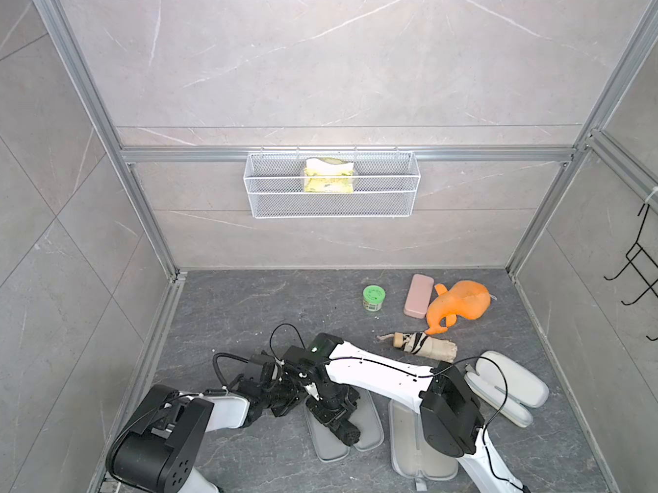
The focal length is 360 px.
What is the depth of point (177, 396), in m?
0.527
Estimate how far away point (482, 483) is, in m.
0.620
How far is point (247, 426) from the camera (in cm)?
70.1
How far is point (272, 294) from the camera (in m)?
1.166
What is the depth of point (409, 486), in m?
0.804
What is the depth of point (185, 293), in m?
1.176
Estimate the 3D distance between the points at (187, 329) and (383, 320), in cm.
59.5
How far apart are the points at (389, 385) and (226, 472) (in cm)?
49.5
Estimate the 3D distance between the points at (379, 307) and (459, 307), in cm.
23.7
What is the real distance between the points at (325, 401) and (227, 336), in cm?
45.7
